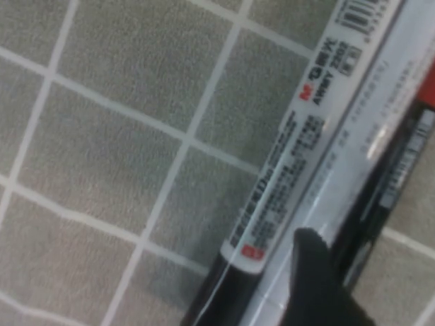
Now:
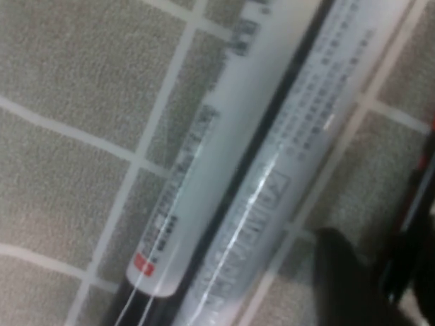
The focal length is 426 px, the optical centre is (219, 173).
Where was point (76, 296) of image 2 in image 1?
[130, 258]
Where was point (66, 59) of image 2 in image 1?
[132, 53]
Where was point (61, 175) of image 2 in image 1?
[123, 151]
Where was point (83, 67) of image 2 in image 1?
[146, 60]
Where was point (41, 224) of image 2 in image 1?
[104, 194]
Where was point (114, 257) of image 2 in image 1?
[165, 224]
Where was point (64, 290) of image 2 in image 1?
[120, 252]
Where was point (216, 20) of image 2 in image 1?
[259, 19]
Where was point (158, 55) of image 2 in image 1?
[209, 49]
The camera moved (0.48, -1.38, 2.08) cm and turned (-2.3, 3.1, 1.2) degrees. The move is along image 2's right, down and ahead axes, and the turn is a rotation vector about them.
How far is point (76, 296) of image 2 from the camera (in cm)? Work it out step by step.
Same point in image 1: (130, 258)
Lens distortion: small
With the camera's turn undone = (130, 258) rotated by (2.3, -3.1, -1.2) degrees = (108, 243)
Disparity in y = 243 - 296 = -53 px
Pixels from centre = 243 - 173 = 70 px
Depth = (focal length * move down - pixels from centre * move ahead) / disparity = (426 * (-1.38) - 70 * 2.08) / (-53) = (-587.88 - 145.6) / (-53) = -733.48 / (-53) = 13.8 cm
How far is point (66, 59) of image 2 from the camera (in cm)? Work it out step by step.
Same point in image 1: (132, 53)
Lens distortion: small
With the camera's turn undone = (132, 53) rotated by (2.3, -3.1, -1.2) degrees = (104, 35)
Disparity in x = 104 - 66 = 38 px
Pixels from centre = 104 - 219 = -115 px
Depth = (focal length * move right - pixels from centre * move ahead) / disparity = (426 * 0.48 - (-115) * 2.08) / 38 = (204.48 - (-239.2)) / 38 = 443.68 / 38 = 11.7 cm
